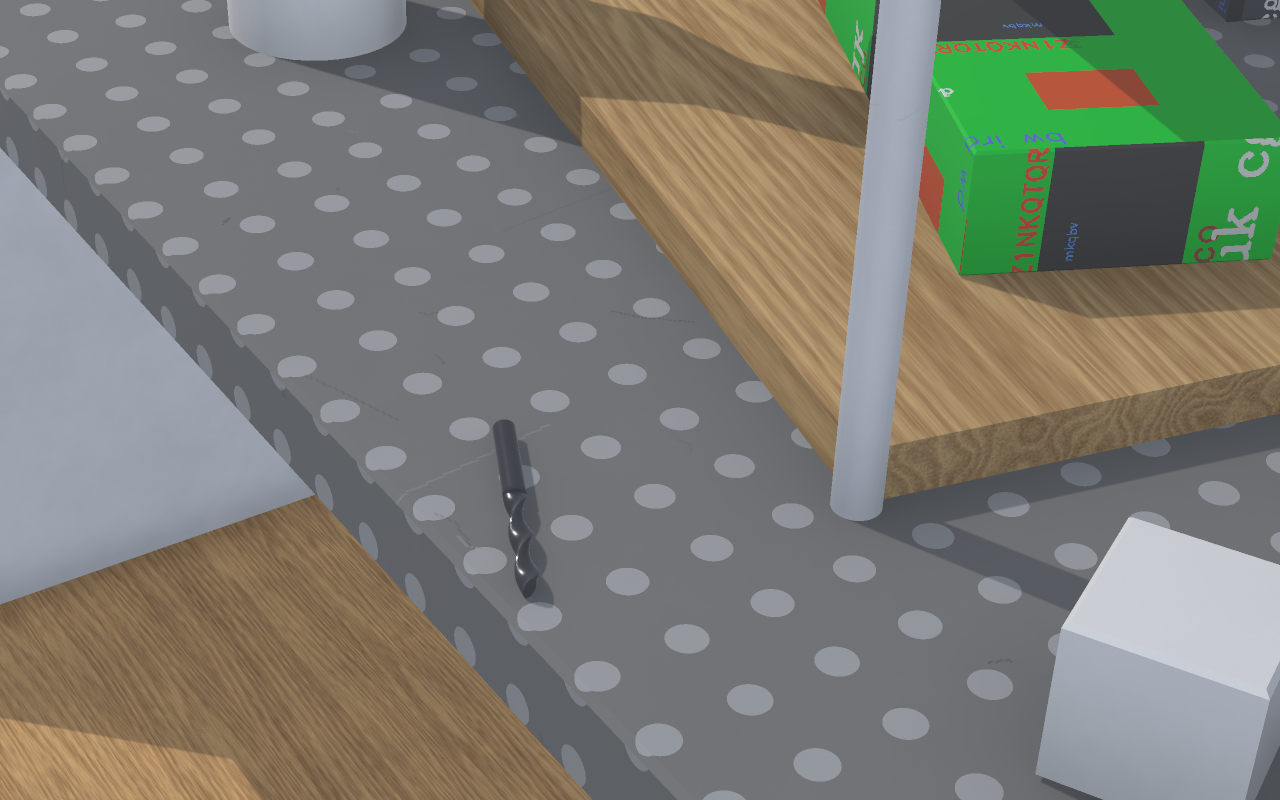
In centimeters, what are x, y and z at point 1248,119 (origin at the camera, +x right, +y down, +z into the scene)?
(16.6, -7.6, 62.4)

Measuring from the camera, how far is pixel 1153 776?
18.53 inches

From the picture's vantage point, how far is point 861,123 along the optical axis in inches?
27.49

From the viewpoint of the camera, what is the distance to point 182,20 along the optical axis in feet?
2.558

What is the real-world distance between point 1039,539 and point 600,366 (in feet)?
0.421

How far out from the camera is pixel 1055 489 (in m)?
0.573

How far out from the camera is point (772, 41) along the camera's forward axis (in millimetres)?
744

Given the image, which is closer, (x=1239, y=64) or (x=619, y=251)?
(x=619, y=251)

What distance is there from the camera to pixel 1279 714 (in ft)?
1.556

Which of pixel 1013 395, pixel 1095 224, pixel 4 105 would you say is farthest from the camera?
pixel 4 105

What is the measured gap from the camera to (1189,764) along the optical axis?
1.524 feet

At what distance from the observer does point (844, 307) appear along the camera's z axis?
610mm

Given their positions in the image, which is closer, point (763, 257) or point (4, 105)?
point (763, 257)

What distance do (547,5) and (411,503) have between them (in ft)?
0.840

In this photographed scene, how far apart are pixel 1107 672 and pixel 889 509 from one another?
110 mm

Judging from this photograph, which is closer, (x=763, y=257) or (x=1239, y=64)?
(x=763, y=257)

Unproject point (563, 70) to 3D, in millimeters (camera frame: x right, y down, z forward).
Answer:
(-24, -104, 721)

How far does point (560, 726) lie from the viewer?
0.520 metres

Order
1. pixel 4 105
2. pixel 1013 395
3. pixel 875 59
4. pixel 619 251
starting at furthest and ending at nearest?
pixel 4 105, pixel 619 251, pixel 1013 395, pixel 875 59

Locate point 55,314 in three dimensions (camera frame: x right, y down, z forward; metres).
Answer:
(-0.379, -0.055, 1.489)

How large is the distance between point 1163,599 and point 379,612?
45.52 inches

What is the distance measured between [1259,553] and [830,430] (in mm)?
108

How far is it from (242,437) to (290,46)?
2.954ft
